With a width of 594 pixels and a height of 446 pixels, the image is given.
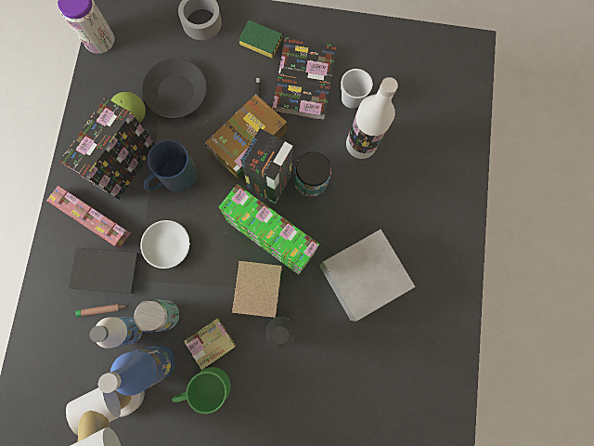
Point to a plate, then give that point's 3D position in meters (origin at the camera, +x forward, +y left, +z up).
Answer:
[174,87], at (1.145, 0.304, 0.334)

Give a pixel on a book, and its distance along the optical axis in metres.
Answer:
[303, 78], 1.139 metres

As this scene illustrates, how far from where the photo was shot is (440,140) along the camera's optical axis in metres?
1.146

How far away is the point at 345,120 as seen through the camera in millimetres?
1148

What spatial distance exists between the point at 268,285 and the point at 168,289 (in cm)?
23.9

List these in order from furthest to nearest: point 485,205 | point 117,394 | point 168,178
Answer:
1. point 485,205
2. point 168,178
3. point 117,394

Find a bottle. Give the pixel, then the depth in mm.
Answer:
(138, 371), 813 mm

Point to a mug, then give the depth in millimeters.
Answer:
(171,164), 1107 millimeters

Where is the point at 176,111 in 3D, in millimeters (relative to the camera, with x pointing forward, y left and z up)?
(1128, 293, 272)

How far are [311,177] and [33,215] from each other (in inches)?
53.30

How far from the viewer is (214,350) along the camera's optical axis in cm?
100.7

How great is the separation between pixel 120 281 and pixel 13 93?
1366 millimetres

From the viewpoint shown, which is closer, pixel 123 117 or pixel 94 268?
pixel 123 117

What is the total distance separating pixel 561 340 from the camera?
5.948 ft

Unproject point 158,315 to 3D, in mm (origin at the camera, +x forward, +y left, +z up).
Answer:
(925, 277, -185)

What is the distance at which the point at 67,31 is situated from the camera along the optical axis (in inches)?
78.40

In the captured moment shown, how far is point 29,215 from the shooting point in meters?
1.836

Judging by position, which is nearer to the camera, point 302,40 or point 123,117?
point 123,117

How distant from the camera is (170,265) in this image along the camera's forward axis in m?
1.048

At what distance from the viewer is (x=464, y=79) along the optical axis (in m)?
1.180

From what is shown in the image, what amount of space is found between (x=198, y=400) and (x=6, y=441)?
1.360 feet
